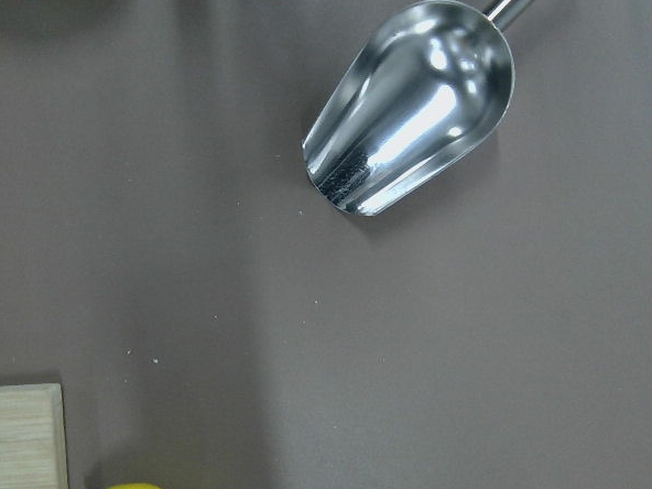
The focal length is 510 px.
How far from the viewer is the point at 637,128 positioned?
1.168 feet

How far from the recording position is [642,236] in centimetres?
35.5

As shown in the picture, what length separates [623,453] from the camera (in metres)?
0.352

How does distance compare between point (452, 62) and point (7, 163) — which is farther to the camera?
point (7, 163)

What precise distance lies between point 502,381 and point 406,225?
0.127 metres

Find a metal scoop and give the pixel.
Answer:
(412,109)

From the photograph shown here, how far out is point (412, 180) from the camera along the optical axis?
33.7cm

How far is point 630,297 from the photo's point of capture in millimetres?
354

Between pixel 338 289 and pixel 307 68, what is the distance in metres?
0.157

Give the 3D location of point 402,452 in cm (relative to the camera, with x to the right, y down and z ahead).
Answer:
(5.3, 14.3, 35.3)

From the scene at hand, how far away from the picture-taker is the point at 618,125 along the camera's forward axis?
356 mm

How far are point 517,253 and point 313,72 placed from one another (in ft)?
0.628

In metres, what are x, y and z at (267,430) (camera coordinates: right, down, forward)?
(-0.041, 0.129, 0.354)

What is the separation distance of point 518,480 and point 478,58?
0.285 m

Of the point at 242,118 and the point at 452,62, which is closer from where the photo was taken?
the point at 452,62

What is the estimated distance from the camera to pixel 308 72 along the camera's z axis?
358 mm

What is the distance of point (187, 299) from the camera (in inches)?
14.02

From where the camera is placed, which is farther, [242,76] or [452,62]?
[242,76]
